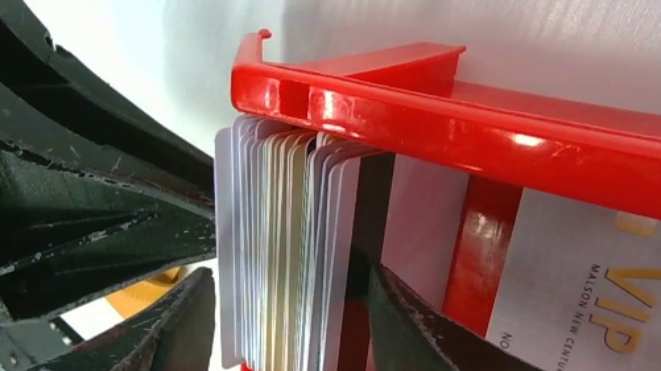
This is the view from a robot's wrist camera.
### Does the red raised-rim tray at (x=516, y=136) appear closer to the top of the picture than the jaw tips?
yes

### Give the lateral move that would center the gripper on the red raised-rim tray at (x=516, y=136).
right by 3.6 cm

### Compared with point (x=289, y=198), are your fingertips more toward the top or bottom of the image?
bottom

